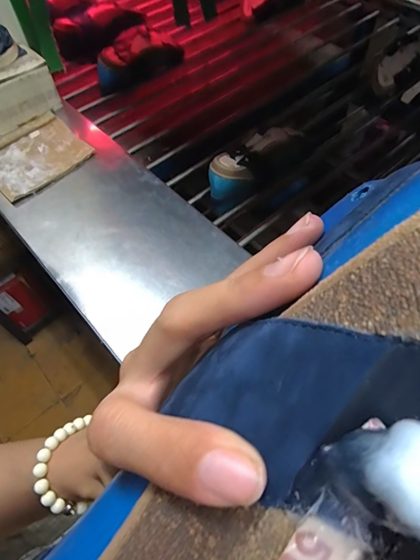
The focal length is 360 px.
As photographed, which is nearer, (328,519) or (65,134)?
(328,519)

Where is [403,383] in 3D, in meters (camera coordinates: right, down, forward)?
(0.039, 0.021, 0.071)

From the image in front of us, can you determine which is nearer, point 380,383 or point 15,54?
point 380,383

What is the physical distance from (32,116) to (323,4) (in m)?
0.940

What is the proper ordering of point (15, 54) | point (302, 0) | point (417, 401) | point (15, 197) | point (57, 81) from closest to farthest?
point (417, 401) < point (15, 197) < point (15, 54) < point (57, 81) < point (302, 0)

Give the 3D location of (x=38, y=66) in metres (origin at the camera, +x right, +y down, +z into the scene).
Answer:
(-0.315, -0.393, 0.655)

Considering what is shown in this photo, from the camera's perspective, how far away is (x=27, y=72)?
650mm

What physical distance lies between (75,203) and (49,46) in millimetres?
486

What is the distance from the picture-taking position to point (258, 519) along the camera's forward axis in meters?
0.078

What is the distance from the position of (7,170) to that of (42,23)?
38.4cm

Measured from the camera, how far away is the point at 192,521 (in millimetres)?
84

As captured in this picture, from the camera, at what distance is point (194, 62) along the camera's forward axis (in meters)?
0.955

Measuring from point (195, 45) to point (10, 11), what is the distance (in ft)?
1.518

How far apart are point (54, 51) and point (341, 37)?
0.821 meters

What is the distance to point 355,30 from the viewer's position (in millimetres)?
1062

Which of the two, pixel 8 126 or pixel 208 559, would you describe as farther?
pixel 8 126

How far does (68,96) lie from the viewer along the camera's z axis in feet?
2.697

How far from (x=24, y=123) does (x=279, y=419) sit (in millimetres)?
799

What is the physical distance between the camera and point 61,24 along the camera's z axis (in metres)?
0.868

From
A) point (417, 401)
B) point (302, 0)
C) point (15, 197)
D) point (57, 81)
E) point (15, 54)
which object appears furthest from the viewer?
point (302, 0)

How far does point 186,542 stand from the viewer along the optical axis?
0.082m

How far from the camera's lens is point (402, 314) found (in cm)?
6.7

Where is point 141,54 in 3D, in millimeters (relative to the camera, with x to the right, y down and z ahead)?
(-159, -521, 823)
